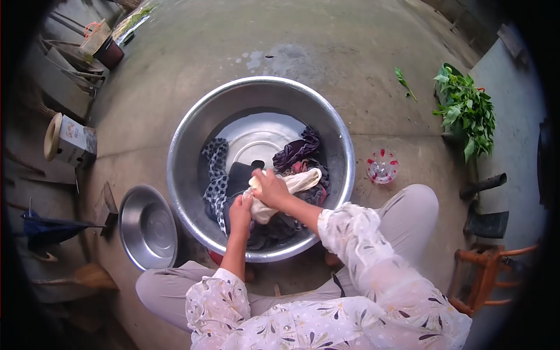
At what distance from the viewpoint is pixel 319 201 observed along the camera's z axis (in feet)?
2.055

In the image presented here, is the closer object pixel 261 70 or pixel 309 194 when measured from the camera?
pixel 309 194

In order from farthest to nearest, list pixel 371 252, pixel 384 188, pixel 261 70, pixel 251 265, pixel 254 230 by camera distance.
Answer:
pixel 261 70
pixel 384 188
pixel 251 265
pixel 254 230
pixel 371 252

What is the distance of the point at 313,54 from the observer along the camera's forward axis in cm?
93.9

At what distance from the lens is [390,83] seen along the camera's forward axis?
0.868m

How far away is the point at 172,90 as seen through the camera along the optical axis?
2.972ft

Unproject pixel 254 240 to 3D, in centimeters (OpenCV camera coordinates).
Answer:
(-7.9, 24.4, 53.6)

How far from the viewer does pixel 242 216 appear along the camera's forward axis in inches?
16.43

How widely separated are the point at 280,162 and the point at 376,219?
0.441 meters

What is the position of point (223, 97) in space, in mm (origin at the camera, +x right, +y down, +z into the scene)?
(-218, -267, 654)

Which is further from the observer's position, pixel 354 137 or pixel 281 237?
pixel 354 137

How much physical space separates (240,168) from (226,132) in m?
0.195

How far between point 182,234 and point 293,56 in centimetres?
112.8

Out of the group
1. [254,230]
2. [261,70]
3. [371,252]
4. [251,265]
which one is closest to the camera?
[371,252]

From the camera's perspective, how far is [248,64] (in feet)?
3.062

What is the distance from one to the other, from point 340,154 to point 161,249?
36.95 inches

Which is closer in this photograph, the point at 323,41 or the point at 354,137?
the point at 354,137

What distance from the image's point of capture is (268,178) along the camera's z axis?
0.505 metres

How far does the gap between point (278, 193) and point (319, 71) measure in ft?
2.485

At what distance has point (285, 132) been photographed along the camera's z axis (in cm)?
76.5

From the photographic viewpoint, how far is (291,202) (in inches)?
17.86

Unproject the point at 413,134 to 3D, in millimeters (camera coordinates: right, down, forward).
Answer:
(755, -170, 787)

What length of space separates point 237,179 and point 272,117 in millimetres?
315
